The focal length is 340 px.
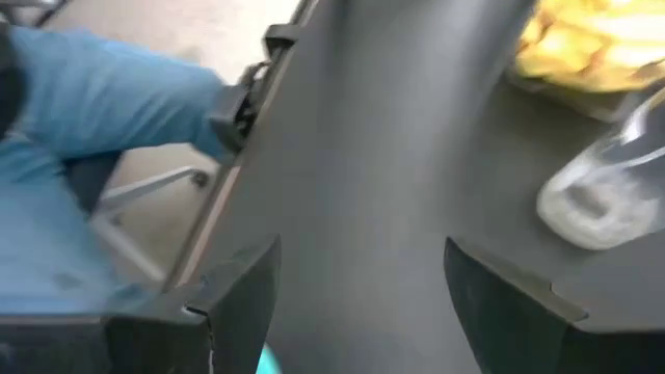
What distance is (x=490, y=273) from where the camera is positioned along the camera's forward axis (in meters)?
0.08

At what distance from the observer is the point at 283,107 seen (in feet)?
1.24

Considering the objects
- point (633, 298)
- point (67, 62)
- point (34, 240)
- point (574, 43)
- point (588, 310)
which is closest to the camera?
point (588, 310)

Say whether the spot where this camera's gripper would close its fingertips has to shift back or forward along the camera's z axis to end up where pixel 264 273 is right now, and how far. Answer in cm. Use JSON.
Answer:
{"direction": "back", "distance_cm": 2.5}

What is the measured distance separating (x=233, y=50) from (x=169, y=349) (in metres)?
1.65

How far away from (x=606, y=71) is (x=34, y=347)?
43.5cm

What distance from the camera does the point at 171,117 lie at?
71.5 centimetres

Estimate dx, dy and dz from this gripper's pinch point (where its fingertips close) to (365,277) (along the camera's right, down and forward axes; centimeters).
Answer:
(1.7, 6.0, 18.9)

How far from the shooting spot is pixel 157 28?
157.0 centimetres

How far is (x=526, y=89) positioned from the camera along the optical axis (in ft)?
1.28

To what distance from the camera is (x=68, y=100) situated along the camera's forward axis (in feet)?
2.03

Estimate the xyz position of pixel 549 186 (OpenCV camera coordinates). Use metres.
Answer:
(0.205, -0.003, 0.320)

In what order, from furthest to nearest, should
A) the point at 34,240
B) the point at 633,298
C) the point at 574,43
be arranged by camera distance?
the point at 34,240 > the point at 574,43 > the point at 633,298

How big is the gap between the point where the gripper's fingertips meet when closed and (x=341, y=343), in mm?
197

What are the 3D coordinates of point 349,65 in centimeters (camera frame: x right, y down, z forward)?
(1.8, -14.8, 40.6)

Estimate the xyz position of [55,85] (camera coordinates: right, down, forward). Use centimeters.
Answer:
(-50.8, -18.9, 60.9)

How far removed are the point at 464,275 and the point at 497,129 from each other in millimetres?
323

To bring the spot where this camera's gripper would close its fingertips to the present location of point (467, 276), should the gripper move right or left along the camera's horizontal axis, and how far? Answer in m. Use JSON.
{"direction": "right", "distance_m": 0.025}

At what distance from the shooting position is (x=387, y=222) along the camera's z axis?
32.1 cm

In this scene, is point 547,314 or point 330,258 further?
point 330,258

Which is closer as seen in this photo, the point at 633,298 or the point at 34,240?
the point at 633,298

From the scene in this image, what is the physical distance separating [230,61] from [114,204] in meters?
0.78

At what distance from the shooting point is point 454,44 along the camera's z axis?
0.42 metres

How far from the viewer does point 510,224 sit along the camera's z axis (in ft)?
1.05

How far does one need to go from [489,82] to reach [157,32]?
165.3 cm

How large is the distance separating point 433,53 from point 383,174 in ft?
0.60

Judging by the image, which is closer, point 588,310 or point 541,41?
point 588,310
